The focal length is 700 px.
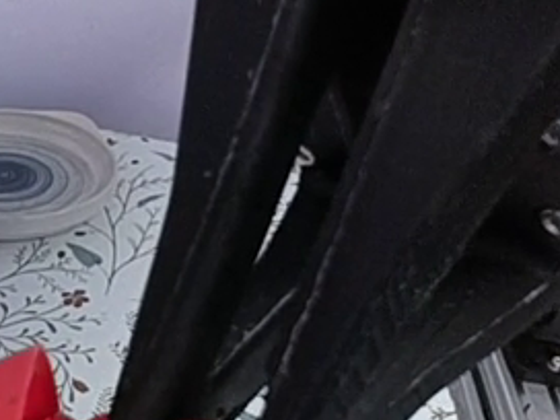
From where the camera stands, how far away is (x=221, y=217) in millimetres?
87

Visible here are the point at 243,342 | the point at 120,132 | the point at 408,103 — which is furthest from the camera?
the point at 120,132

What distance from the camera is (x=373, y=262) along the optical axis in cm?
7.6

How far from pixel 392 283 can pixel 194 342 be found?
0.027m

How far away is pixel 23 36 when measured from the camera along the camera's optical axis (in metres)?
0.660

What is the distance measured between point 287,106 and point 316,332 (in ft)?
0.096

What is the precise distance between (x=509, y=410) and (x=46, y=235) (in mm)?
349

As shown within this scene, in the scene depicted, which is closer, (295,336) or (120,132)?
(295,336)

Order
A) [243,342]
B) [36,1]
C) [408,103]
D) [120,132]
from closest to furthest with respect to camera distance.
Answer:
[408,103]
[243,342]
[36,1]
[120,132]

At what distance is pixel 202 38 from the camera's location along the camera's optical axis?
0.097 metres

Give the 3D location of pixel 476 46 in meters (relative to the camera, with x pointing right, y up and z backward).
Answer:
(0.022, 0.018, -0.075)

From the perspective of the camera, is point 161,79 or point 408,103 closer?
point 408,103

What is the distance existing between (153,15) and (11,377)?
61.3 cm

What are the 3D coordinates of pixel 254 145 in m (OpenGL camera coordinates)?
(-0.003, 0.008, -0.088)

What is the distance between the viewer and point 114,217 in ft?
1.747

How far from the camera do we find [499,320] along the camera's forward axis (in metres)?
0.104

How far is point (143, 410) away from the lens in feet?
0.284

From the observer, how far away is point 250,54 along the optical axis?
0.091m

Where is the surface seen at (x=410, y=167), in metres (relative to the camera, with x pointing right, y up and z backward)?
(0.014, 0.005, -0.076)

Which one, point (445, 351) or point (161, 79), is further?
point (161, 79)

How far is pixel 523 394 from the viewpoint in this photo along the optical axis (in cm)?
47.2

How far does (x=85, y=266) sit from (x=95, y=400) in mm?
125
